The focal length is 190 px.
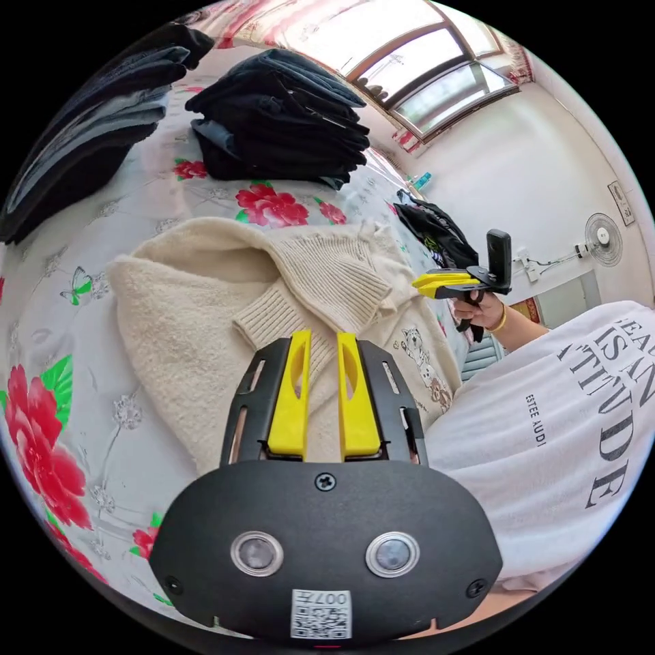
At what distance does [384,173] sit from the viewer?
1.10 meters

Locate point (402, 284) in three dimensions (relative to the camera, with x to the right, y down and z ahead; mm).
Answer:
(181, -120, 447)

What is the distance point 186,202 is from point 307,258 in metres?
0.24

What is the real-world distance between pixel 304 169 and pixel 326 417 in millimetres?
515

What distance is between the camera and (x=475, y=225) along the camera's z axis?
1.57m

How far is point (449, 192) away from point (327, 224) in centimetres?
228.7

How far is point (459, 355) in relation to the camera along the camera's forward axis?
67.2 centimetres

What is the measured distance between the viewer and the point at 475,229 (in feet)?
5.23

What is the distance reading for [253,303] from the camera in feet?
0.69

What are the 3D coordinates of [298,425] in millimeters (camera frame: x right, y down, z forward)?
(-12, 36, 68)

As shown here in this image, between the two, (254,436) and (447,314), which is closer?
(254,436)

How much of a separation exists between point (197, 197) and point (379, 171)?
1.34 metres

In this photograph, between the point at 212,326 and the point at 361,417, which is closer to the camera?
the point at 361,417

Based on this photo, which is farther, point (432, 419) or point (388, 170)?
point (388, 170)

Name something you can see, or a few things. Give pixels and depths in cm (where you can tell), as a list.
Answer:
- flowered bed cover [74, 383]
- beige sweater [205, 307]: 18.3 cm
- white T-shirt [560, 423]

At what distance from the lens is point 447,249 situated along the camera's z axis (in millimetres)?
856

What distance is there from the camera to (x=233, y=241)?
202mm

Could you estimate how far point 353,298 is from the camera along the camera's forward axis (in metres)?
0.28
